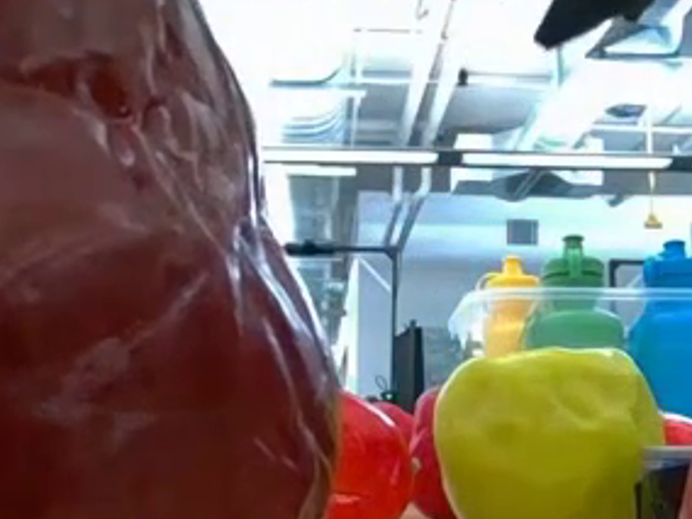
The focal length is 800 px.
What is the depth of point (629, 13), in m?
0.46
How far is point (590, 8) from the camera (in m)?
0.40
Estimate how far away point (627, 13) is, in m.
0.46
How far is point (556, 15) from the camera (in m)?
0.40
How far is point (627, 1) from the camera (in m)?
0.41
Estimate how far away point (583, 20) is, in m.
0.40
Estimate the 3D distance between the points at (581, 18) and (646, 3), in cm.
7.2
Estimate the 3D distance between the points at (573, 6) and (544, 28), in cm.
1.9
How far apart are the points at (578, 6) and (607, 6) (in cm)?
1.5
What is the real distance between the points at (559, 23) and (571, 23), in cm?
0.6
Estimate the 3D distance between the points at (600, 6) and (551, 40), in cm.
3.1
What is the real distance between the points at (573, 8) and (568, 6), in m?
0.003
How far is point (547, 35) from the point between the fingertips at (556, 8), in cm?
2.5
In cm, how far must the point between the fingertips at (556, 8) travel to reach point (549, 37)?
2.5
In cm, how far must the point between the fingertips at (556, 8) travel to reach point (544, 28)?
2.5
